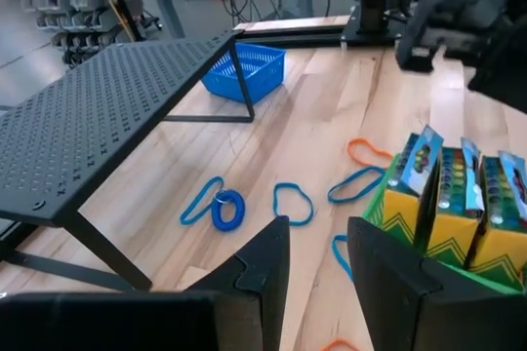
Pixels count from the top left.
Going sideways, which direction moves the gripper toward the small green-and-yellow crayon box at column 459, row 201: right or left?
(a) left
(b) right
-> (b) right
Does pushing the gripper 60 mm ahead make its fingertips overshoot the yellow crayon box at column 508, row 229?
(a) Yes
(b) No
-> (b) No
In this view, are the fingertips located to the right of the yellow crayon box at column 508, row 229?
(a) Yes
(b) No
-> (b) No
